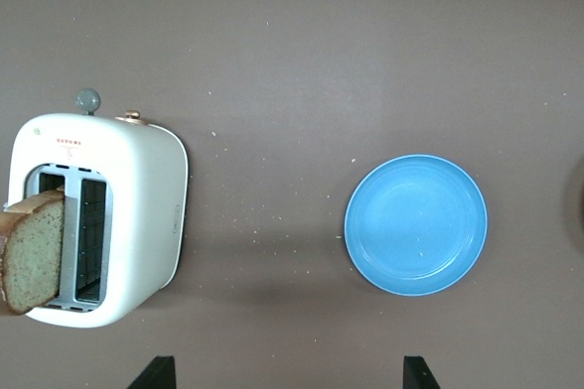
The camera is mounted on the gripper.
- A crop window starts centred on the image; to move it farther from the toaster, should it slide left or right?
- right
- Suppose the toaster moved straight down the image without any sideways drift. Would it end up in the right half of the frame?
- no
